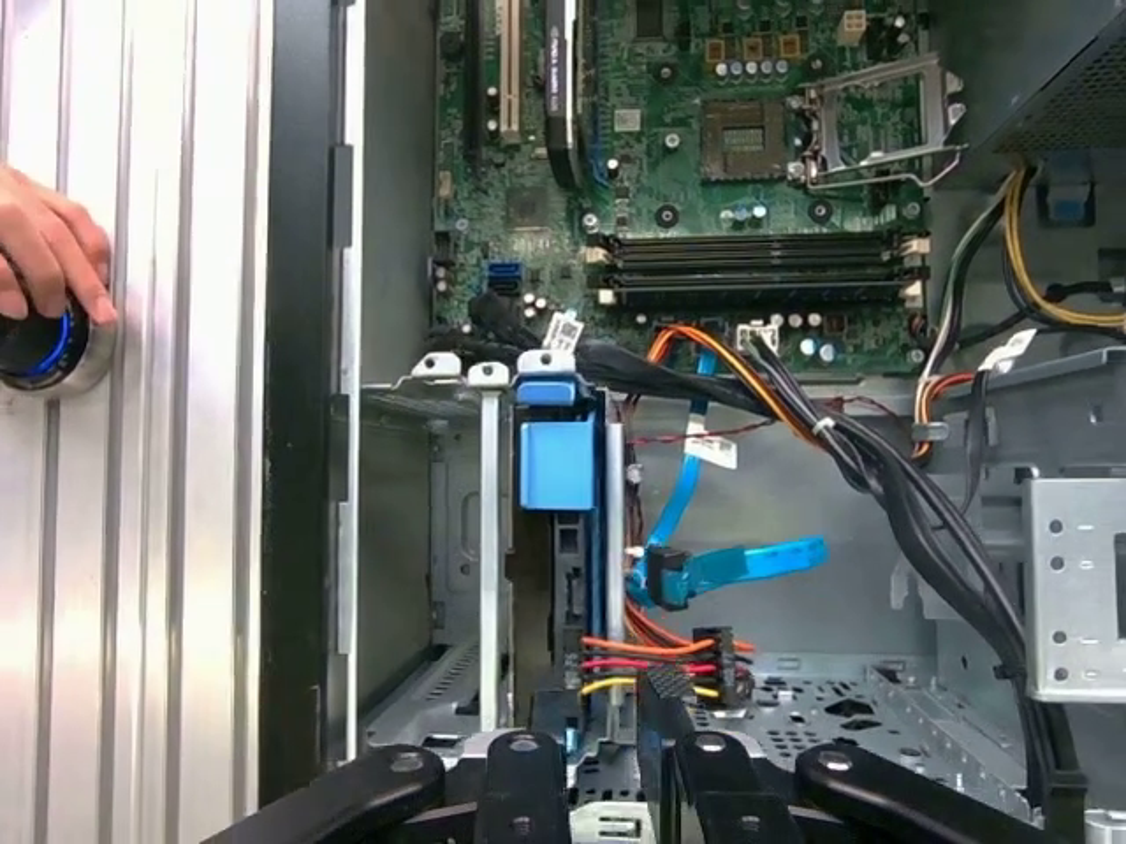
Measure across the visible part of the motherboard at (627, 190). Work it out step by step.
True size ≈ 24.0 cm
Edges: (437, 190), (922, 190)
Apparent size = 922 − 437 = 485 px
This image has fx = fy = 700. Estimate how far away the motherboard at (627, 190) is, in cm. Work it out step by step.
Depth = focal length × true size ÷ apparent size = 700 × 24.0 ÷ 485 = 34.6 cm
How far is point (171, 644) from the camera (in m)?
0.39
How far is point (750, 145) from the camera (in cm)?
34.7
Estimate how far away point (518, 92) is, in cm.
34.8
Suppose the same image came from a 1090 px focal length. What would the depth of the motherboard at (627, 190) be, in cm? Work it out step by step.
Depth = focal length × true size ÷ apparent size = 1090 × 24.0 ÷ 485 = 53.9 cm
